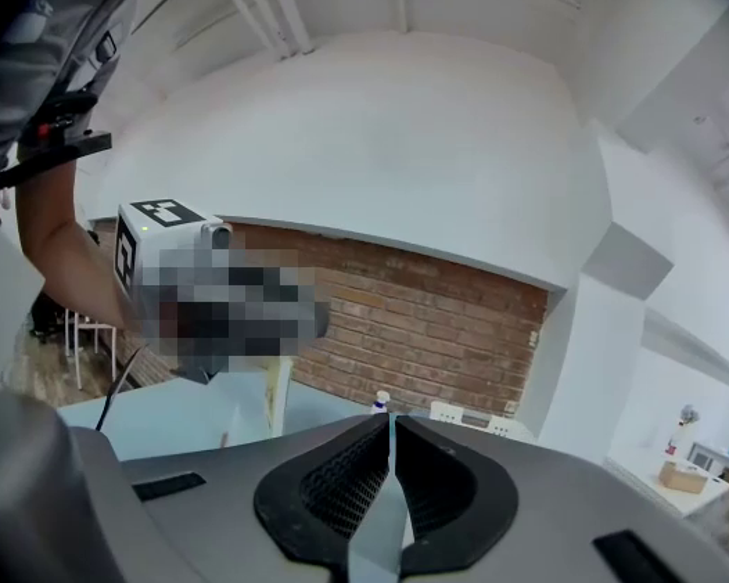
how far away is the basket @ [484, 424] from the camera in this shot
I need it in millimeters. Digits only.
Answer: 424
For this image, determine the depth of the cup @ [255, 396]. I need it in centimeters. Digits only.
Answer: 65.9
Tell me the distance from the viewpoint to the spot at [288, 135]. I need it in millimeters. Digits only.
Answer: 911
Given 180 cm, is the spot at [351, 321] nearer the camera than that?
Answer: yes
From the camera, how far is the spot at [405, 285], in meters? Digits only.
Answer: 0.840
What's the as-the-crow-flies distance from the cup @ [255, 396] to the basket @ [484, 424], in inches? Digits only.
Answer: 29.2
